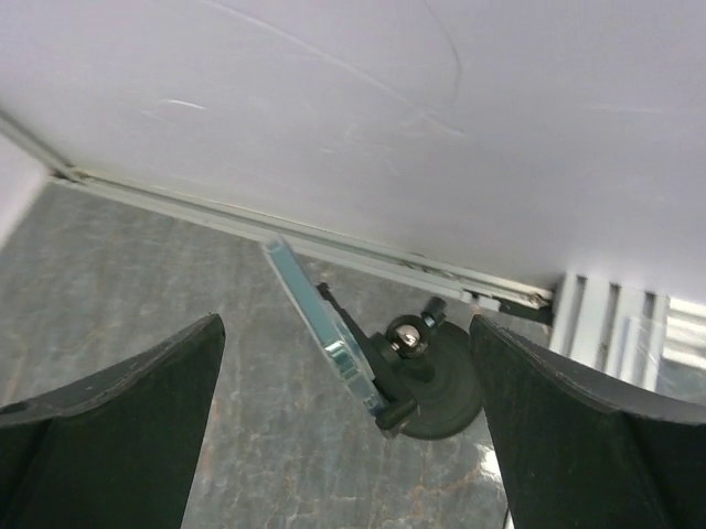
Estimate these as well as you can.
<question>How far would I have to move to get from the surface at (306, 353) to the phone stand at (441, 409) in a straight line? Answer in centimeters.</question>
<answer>14.6 centimeters</answer>
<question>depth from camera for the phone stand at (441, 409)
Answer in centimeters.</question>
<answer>38.2 centimeters</answer>
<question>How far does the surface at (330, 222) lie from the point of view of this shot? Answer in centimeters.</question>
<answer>50.6 centimeters</answer>
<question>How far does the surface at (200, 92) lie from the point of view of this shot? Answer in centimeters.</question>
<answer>36.2 centimeters</answer>
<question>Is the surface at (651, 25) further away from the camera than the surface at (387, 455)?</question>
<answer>No</answer>
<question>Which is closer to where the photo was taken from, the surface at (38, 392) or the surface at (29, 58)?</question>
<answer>The surface at (29, 58)</answer>
